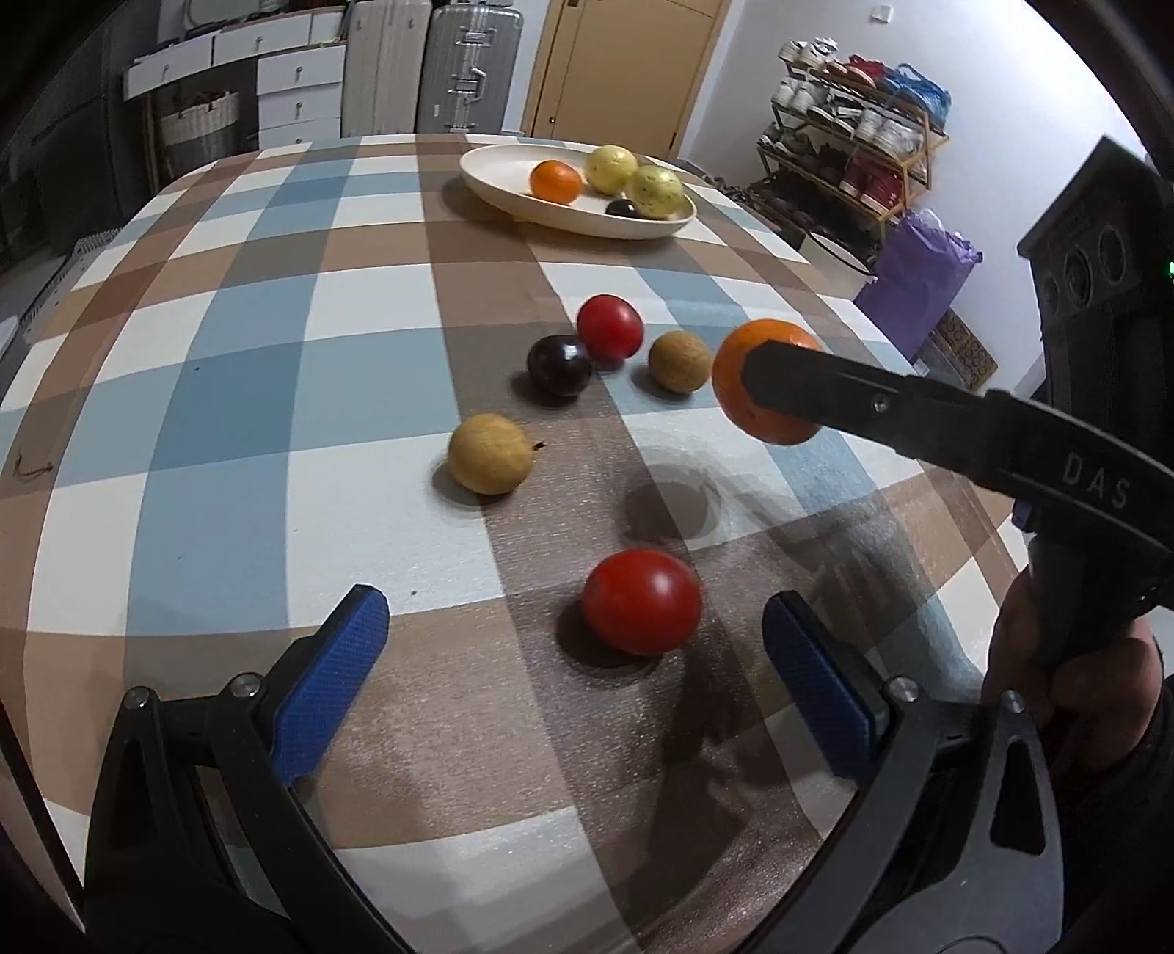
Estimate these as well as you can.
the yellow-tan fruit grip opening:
1 inch
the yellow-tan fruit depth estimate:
5 inches
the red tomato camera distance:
4 inches
